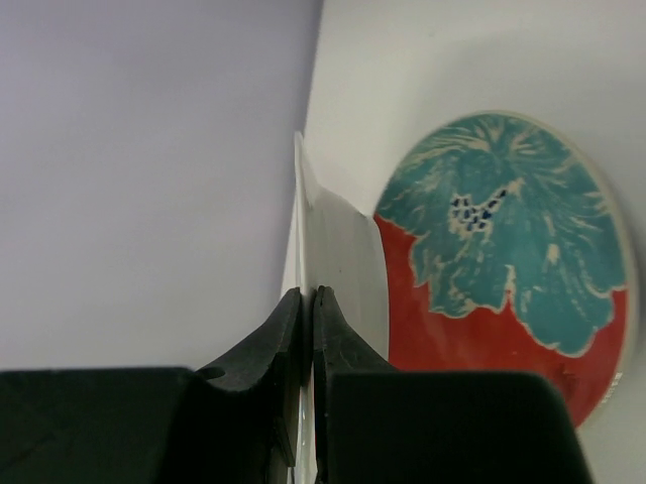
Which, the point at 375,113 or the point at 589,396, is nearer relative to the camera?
the point at 589,396

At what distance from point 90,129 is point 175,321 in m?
0.303

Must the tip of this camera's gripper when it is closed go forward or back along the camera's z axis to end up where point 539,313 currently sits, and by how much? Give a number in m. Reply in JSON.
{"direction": "forward", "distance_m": 0.063}

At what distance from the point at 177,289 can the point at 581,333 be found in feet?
1.814

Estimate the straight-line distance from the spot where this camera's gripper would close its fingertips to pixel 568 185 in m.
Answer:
0.139

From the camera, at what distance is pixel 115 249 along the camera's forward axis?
0.558 metres

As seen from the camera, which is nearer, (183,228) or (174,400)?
(174,400)

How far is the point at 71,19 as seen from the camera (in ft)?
1.486

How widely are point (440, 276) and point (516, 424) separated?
26.6cm

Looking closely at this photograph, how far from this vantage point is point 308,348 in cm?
10.4

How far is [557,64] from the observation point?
0.745ft

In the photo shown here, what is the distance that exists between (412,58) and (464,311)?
22.6 centimetres

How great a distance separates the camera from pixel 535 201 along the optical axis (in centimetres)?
21.5

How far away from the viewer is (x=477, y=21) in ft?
0.929

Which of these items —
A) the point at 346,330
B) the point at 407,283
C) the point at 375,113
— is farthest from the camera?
the point at 375,113

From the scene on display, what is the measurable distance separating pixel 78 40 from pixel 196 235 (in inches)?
11.01

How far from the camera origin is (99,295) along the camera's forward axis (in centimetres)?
57.1

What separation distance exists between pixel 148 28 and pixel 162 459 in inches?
22.57

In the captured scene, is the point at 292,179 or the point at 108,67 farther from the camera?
the point at 292,179

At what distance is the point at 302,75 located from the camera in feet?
1.891

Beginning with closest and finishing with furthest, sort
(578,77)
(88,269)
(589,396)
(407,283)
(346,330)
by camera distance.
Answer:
(346,330)
(589,396)
(578,77)
(407,283)
(88,269)

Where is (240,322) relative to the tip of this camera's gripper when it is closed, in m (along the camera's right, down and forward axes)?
(-0.138, 0.112, 0.529)

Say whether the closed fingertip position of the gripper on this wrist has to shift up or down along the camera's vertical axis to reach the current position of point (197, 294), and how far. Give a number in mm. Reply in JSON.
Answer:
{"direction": "down", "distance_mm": 60}

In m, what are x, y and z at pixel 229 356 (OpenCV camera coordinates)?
(-0.020, 0.024, 0.084)

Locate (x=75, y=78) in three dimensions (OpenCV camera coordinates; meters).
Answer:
(-0.300, -0.200, 0.473)

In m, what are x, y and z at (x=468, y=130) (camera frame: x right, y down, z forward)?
(0.089, -0.071, 0.247)

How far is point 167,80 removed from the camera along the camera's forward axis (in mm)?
512
